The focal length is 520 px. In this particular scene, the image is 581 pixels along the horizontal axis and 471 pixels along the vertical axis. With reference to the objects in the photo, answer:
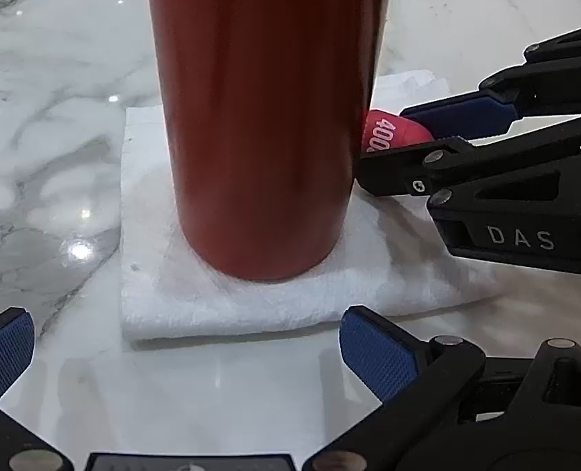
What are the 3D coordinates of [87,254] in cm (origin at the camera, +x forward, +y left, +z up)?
(19.9, 8.2, -0.9)

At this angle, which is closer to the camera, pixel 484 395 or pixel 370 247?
pixel 484 395

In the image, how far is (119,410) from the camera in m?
0.164

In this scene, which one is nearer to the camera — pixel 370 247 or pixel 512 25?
pixel 370 247

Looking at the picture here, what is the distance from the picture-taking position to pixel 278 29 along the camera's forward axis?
109 mm

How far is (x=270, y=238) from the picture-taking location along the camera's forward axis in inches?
6.71

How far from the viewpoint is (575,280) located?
0.210 m

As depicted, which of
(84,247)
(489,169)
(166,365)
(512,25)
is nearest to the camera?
(489,169)

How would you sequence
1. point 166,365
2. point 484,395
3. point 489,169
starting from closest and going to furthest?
point 484,395, point 489,169, point 166,365

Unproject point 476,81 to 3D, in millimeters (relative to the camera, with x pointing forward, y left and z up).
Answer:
(289, -115, 89)

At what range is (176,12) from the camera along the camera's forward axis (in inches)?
4.32

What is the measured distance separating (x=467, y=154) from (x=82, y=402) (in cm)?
15.1

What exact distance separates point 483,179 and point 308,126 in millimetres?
54

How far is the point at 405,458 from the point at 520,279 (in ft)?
0.545

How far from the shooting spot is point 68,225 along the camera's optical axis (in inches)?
8.12

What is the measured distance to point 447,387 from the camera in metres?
0.086

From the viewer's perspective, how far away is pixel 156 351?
17.8cm

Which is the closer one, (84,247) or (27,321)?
(27,321)

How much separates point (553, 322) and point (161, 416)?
0.523 feet

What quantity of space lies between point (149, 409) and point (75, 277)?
63mm

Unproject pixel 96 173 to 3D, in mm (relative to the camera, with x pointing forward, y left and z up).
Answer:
(225, 88, 28)

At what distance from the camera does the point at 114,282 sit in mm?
192

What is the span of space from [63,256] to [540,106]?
0.202m
